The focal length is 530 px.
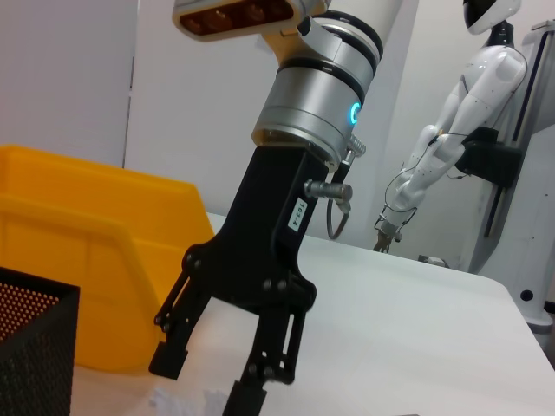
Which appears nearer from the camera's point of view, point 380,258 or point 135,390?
point 135,390

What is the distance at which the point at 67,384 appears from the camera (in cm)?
28.1

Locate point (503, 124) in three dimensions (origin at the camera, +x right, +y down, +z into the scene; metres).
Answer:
(0.864, -0.321, 1.992)

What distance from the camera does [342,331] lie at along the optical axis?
1.705 feet

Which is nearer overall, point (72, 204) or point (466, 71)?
point (72, 204)

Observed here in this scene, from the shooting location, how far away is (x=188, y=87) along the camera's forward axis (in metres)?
0.824

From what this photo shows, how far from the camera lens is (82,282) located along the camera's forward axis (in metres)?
0.366

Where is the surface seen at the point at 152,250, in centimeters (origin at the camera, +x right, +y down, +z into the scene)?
(-11.0, 3.8, 48.8)

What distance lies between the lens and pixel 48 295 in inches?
10.80

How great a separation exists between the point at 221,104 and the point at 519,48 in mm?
2068

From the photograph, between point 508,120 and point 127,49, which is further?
point 508,120

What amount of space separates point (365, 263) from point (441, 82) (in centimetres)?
202.4

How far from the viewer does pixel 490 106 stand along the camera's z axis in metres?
1.789

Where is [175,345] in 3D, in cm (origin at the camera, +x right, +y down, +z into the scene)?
(-5.6, 7.8, 30.7)

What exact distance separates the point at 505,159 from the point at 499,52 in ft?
1.227

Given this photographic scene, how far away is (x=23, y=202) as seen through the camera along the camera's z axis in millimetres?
351

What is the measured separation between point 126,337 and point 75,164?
19.1 centimetres

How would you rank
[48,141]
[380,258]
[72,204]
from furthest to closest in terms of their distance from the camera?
[380,258] > [48,141] > [72,204]

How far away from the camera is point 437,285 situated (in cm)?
69.2

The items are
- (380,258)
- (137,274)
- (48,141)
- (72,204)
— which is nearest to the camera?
(137,274)

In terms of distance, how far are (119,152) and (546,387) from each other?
0.669 meters

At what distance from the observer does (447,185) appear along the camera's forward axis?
2.595 meters

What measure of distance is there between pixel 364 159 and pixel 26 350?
637 millimetres
